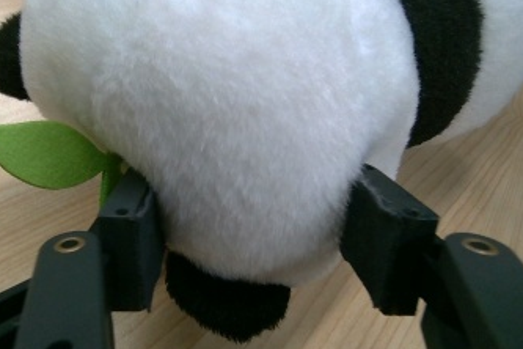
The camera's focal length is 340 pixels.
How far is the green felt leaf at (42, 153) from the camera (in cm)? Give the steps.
Real size ≈ 1.9 cm
Endpoints: (34, 186), (50, 122)
Size in the image = √((50 - 34)² + (186 - 122)²) = 66 px
Distance = focal length × real size / size in the image = 340 × 1.9 / 66 = 9.8 cm
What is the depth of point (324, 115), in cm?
8.6
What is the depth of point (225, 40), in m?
0.078
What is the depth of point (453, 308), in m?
0.060
